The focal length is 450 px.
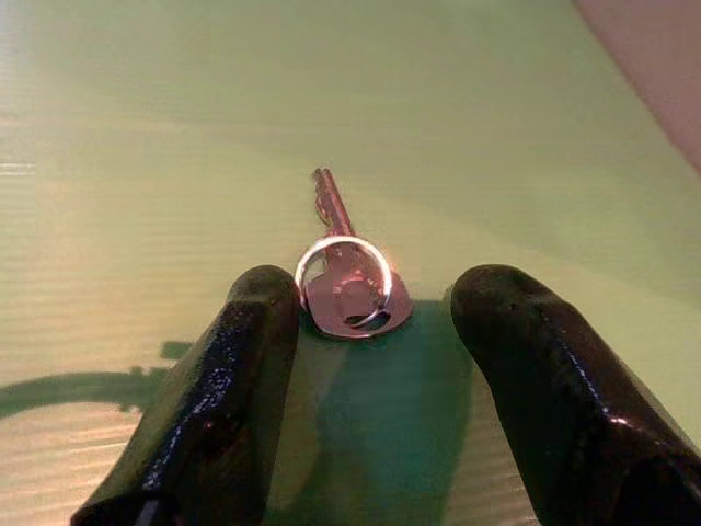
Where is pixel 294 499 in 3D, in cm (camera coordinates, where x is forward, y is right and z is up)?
(8.8, -1.1, -4.7)

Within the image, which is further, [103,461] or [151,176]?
[151,176]

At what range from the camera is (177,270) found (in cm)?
11.1

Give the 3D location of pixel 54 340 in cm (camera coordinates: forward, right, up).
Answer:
(9.6, -6.5, -1.7)

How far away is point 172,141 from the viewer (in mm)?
131

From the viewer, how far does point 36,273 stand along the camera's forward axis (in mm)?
103

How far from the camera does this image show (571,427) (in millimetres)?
63

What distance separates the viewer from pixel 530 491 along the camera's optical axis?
0.246 feet

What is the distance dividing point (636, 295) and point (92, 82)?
0.181m

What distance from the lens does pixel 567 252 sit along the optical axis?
0.455ft

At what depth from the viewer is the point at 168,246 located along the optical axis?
11.4 centimetres

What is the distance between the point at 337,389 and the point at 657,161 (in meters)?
0.167

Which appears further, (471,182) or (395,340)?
(471,182)

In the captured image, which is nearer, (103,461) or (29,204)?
(103,461)

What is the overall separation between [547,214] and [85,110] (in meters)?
0.148

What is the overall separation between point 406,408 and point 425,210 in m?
0.061

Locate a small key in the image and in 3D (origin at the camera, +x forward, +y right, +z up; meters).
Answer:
(345, 281), at (0.113, -0.002, -0.005)

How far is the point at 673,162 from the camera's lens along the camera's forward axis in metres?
0.183
